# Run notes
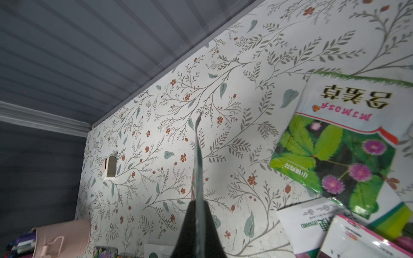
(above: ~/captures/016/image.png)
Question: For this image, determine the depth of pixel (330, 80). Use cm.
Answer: 20.5

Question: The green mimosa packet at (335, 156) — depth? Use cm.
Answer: 18.1

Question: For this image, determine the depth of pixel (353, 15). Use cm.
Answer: 21.0

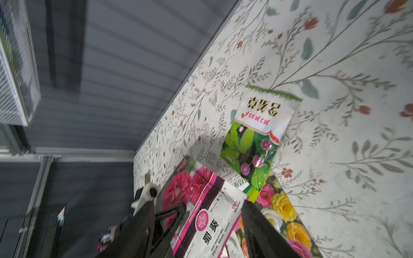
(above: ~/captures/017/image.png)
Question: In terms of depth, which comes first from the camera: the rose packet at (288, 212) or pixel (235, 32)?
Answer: rose packet at (288, 212)

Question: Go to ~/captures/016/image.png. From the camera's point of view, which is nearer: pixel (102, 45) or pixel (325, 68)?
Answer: pixel (325, 68)

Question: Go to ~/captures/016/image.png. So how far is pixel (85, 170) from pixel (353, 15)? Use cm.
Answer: 81.0

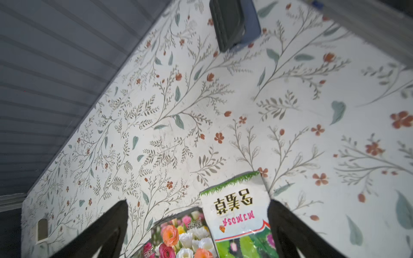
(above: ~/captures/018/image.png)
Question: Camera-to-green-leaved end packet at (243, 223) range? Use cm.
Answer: 20.5

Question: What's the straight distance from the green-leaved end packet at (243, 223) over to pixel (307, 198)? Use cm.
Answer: 8.7

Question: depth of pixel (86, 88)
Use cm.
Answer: 45.5

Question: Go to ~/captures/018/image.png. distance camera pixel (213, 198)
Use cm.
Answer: 22.9

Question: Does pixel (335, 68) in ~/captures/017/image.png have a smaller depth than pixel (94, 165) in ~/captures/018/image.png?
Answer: Yes.

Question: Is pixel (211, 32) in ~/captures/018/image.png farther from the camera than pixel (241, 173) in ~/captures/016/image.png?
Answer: Yes.

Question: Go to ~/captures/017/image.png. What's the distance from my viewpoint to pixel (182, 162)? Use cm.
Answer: 28.0

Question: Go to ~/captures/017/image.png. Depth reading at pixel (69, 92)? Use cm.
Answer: 45.7

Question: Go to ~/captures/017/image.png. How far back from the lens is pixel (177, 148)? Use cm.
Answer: 46.6

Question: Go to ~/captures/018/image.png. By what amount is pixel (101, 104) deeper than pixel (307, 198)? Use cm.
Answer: 26.4

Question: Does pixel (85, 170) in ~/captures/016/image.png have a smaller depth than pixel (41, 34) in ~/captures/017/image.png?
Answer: No.

